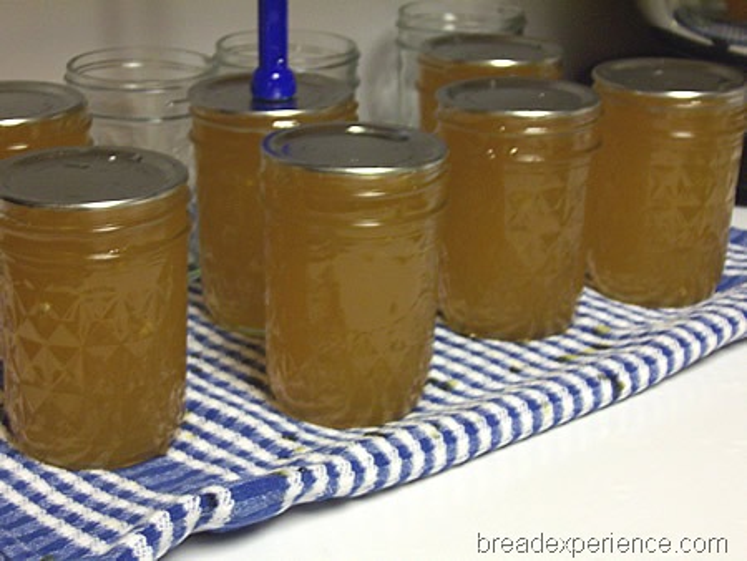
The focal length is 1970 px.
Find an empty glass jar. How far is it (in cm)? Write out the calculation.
Pixel: (143, 102)
Edge pixels: (112, 48), (196, 273)
Apparent size = sqrt((196 - 112)^2 + (273 - 48)^2) = 240 px
Actual size ≈ 10.7 cm
Distance from the camera = focal length * actual size / apparent size = 1970 * 10.7 / 240 = 87.8 cm
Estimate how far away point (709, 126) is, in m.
0.849
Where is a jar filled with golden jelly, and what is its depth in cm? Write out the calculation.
Pixel: (352, 269)
Edge pixels: (346, 425), (356, 123)
Apparent size = sqrt((356 - 346)^2 + (425 - 123)^2) = 302 px
Actual size ≈ 11.3 cm
Distance from the camera = focal length * actual size / apparent size = 1970 * 11.3 / 302 = 73.7 cm
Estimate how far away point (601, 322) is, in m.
0.857
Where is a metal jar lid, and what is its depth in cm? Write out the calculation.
Pixel: (356, 148)
Edge pixels: (263, 145), (445, 151)
Apparent size = sqrt((445 - 263)^2 + (151 - 145)^2) = 182 px
Actual size ≈ 6.9 cm
Distance from the camera = focal length * actual size / apparent size = 1970 * 6.9 / 182 = 74.7 cm
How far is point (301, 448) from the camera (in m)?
0.732
